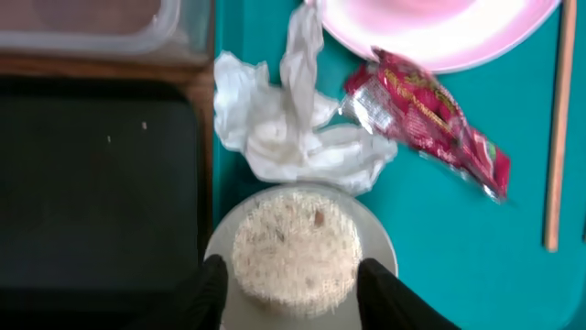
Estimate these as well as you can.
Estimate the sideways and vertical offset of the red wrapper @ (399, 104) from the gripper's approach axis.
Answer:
69 mm right and 24 mm up
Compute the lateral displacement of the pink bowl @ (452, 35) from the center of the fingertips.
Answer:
104 mm right
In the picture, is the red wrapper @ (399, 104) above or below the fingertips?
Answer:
Above
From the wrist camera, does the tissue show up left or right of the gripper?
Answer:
Left
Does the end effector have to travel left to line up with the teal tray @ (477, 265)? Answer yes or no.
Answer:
No
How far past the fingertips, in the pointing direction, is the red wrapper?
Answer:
120 mm
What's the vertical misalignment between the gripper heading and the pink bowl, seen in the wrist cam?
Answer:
64 mm up
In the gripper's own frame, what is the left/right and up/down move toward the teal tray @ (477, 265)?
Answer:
144 mm right and 100 mm down
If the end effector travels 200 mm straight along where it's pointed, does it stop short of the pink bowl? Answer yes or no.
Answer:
No
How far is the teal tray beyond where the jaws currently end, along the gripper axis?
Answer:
103 mm
